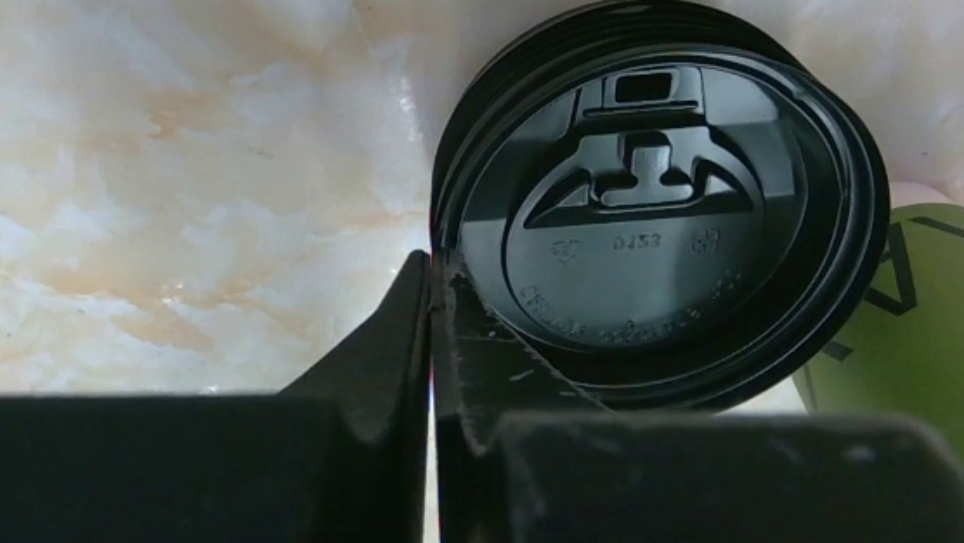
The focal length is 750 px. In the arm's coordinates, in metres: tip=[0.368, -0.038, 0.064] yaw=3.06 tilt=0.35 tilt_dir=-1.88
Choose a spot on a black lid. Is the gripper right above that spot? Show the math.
Black lid: at (657, 179)
Spot straight below the gripper: (418, 151)
Error right in the image ≈ 0.050 m
Error up in the image ≈ 0.009 m, after correcting for the viewing angle (in raw pixels, the point is below the landing spot)
Image right, in the arm's axes = (cos(yaw), sin(yaw)) = (cos(3.06), sin(3.06)) = (-0.997, 0.082)
Image up, in the arm's axes = (-sin(yaw), cos(yaw)) = (-0.082, -0.997)
Move = error right × image right + error up × image up = 0.050 × (-0.997, 0.082) + 0.009 × (-0.082, -0.997) = (-0.051, -0.005) m
Target = tip + move = (0.368, -0.038) + (-0.051, -0.005) = (0.317, -0.043) m
Length of the move = √((-0.051)² + (-0.005)²) = 0.051 m
Lined up (within 0.02 m)? 0.051 ≥ 0.02, so no
